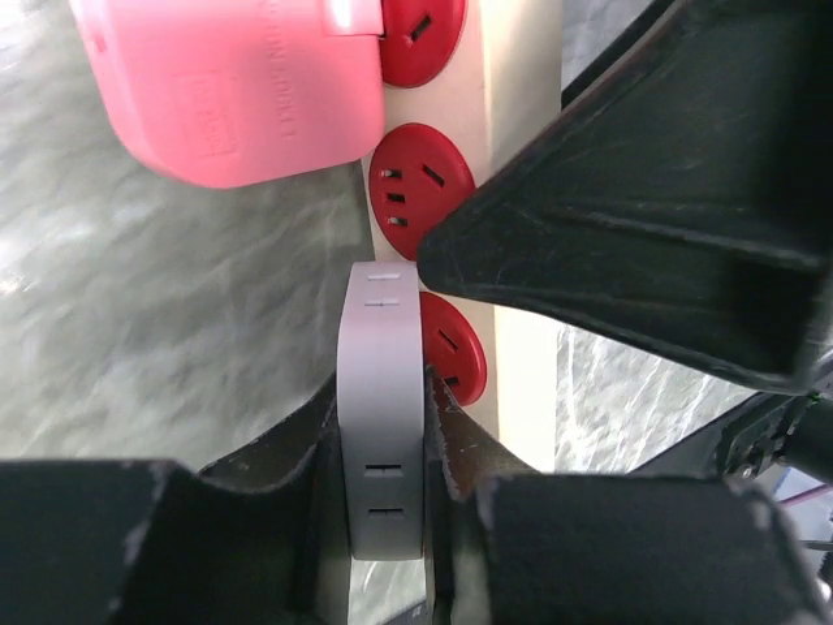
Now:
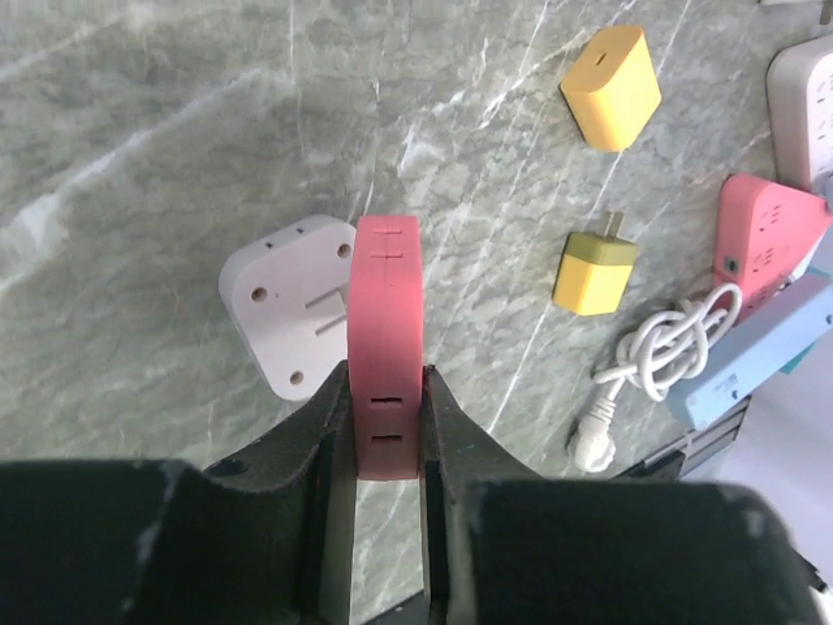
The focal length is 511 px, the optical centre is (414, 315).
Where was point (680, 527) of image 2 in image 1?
on the gripper
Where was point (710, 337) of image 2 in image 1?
out of view
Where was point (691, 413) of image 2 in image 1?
out of view
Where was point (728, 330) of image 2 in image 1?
out of view
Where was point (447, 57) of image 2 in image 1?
out of view
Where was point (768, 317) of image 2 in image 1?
out of view
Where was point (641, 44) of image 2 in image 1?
out of view
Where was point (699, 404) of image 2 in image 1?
out of view
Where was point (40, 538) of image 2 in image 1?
on the gripper
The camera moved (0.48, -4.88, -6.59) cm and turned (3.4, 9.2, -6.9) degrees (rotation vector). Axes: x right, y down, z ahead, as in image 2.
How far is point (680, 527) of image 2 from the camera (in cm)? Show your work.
Same point in image 1: it moves with the camera, so can't triangulate
Depth by eye ≈ 3.2 cm
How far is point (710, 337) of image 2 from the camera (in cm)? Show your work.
Same point in image 1: out of view, so can't triangulate
Depth by eye ≈ 43.3 cm
